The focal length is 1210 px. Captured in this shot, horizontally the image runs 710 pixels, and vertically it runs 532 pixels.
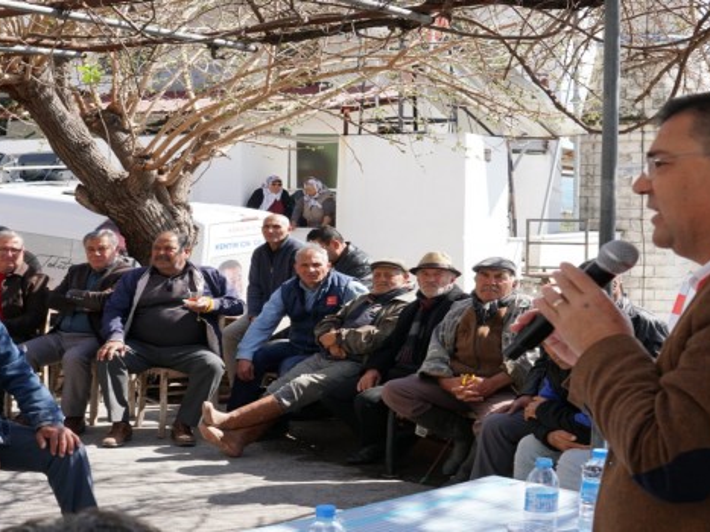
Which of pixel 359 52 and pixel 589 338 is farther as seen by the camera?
pixel 359 52

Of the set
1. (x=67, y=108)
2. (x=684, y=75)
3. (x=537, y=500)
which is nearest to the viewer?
(x=537, y=500)

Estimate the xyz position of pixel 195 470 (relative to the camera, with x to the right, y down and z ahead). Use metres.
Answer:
(-1.07, 1.37, 8.16)

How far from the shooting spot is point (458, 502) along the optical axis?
4076mm

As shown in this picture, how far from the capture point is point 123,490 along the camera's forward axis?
25.0ft

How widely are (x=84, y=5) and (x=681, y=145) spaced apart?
3940 millimetres

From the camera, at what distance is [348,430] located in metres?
9.49

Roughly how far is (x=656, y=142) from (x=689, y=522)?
649mm

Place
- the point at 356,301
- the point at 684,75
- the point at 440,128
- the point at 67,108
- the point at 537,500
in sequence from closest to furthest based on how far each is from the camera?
the point at 537,500
the point at 684,75
the point at 356,301
the point at 67,108
the point at 440,128

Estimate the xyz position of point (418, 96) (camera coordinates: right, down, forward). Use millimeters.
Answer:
(647, -1719, 12263)

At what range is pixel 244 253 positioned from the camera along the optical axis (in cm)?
1294

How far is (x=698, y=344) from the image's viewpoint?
6.16 feet

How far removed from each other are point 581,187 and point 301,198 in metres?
5.66

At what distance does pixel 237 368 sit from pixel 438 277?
6.56 ft

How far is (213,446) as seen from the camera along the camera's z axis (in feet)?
29.3

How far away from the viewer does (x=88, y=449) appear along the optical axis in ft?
29.0

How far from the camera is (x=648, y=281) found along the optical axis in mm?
16156

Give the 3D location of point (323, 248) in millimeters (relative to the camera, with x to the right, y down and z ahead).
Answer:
(-243, -133, 9226)

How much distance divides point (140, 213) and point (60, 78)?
1.43 meters

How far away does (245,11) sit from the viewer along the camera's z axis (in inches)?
387

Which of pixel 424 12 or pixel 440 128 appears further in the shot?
pixel 440 128

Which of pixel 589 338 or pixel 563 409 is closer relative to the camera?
pixel 589 338

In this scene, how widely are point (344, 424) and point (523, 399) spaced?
3.03 meters
